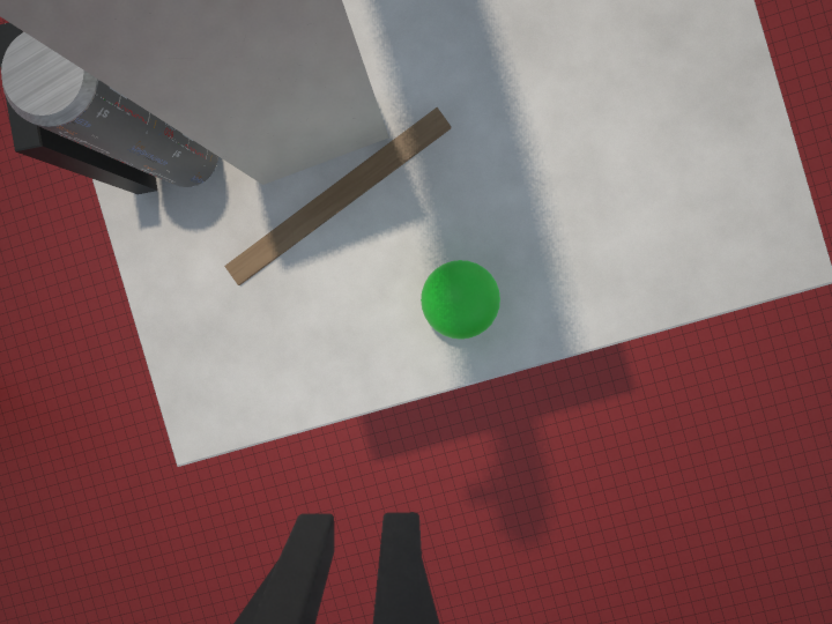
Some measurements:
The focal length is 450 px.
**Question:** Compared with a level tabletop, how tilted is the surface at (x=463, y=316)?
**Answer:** 24°.

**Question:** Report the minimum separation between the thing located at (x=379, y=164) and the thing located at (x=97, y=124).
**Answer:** 0.064 m.

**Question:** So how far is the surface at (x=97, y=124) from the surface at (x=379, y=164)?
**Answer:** 0.180 m.

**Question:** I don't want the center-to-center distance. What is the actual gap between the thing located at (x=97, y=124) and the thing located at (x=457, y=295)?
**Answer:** 0.192 m.

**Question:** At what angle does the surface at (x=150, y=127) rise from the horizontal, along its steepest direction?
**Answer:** 90°.

